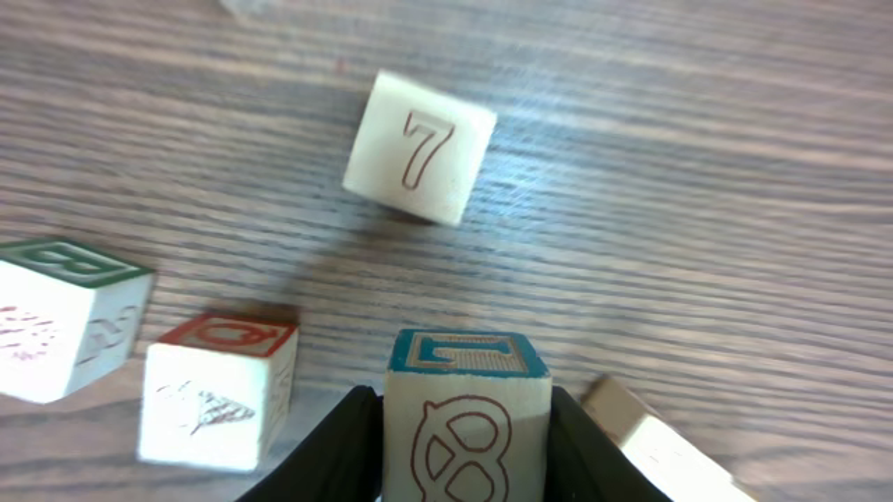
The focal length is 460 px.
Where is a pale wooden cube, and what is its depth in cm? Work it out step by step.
Location: (469, 378)
Opposite edges: (384, 415), (548, 418)
Span in the image = √((548 - 384)² + (418 - 415)²) = 164 px
Actual span ≈ 2.9 cm
Distance = focal length × actual span / span in the image = 460 × 2.9 / 164 = 8.1 cm
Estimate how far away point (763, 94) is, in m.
0.142
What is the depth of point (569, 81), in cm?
13.9
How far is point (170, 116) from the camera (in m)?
0.133
